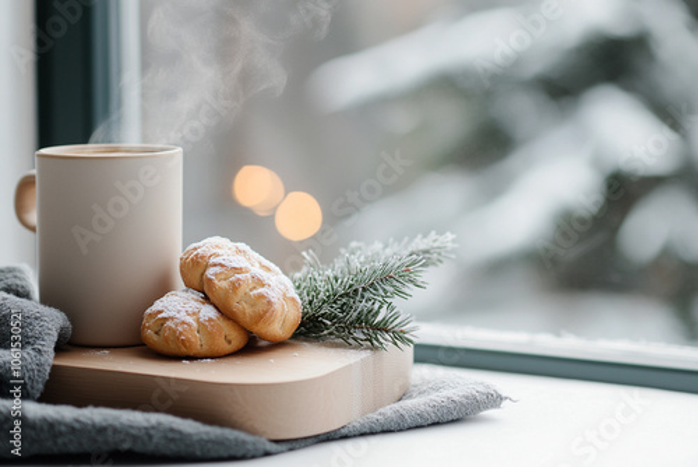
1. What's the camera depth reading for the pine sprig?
74.7 cm
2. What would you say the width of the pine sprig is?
6.3 cm
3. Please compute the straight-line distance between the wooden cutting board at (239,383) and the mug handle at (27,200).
21.1 cm
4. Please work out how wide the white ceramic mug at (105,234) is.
8.7 cm
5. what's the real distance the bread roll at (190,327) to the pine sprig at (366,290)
11.2 cm
